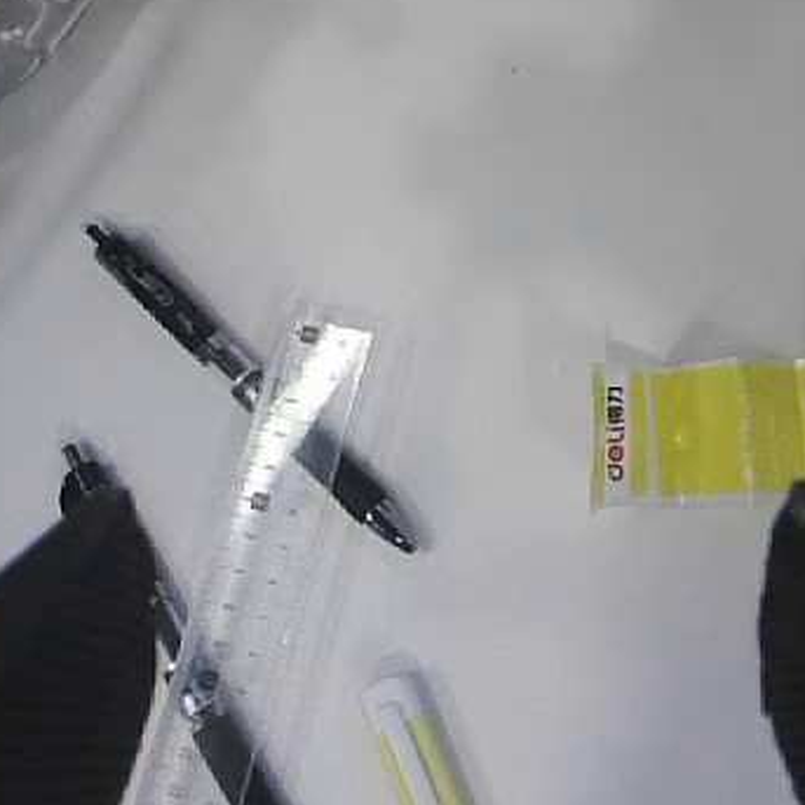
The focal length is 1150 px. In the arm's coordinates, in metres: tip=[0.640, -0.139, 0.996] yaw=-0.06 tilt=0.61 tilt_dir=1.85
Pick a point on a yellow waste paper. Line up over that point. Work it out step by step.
Yellow waste paper: at (794, 425)
Spot straight below the gripper: (600, 473)
Offset right in the image ≈ 0.051 m
Offset up in the image ≈ 0.012 m
Image right, in the arm's axes = (cos(yaw), sin(yaw)) = (cos(-0.06), sin(-0.06)) = (0.998, -0.060)
Image up, in the arm's axes = (-sin(yaw), cos(yaw)) = (0.060, 0.998)
Move = offset right × image right + offset up × image up = 0.051 × (0.998, -0.060) + 0.012 × (0.060, 0.998) = (0.052, 0.009) m
New position = tip + move = (0.640, -0.139) + (0.052, 0.009) = (0.692, -0.130) m
Length of the move = √(0.052² + 0.009²) = 0.053 m
Lined up before moving (within 0.02 m)? 0.053 ≥ 0.02, so no
